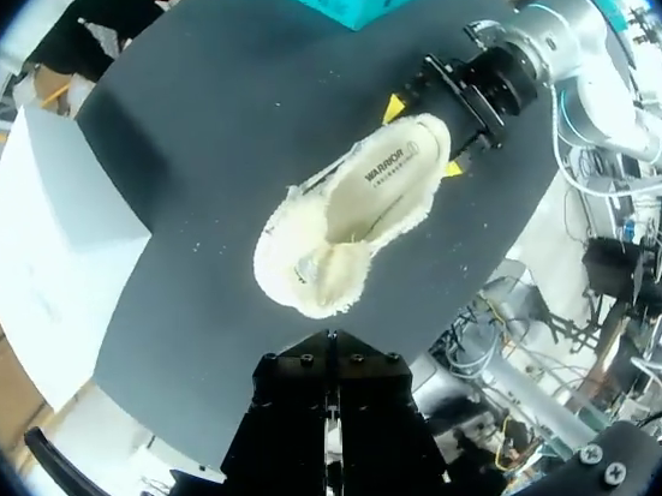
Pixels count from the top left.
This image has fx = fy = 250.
The z-distance from the camera to the surface at column 495, row 374 is 763 mm.
The shoe near column 353, row 223 sits 271 mm from the camera.
Comparing how far the surface at column 472, row 237 and the surface at column 216, row 143 are from the camera, the nearer is the surface at column 216, row 143.
The surface at column 349, row 199 is at a depth of 265 mm.
The depth of the surface at column 362, row 350 is 96 mm.
The Euclidean distance from the shoe near column 353, row 223 to the surface at column 495, row 374 measures 962 mm.
Measured from the camera, the surface at column 261, row 67 is 243 mm away.
From the look of it, the surface at column 178, row 97 is 233 mm from the camera.
